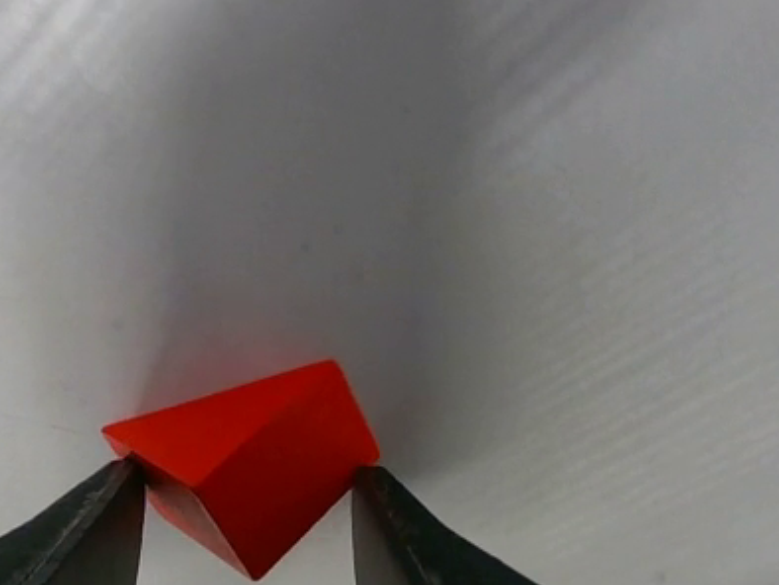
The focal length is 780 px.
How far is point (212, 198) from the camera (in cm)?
11.7
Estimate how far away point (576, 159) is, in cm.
11.1
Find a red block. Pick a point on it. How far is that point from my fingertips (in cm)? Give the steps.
Where the fingertips would meet: at (248, 479), depth ≈ 14.9 cm
Red block: at (248, 463), depth ≈ 12.7 cm
Ahead = object depth − fingertip depth = 12.7 − 14.9 = -2.2 cm
Right of the fingertips ≈ 0.1 cm
Down from the fingertips ≈ -0.5 cm
Straight-line distance = √(ahead² + right² + down²) = √((-2.2)² + 0.1² + (-0.5)²) = 2.3 cm
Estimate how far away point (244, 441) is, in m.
0.13
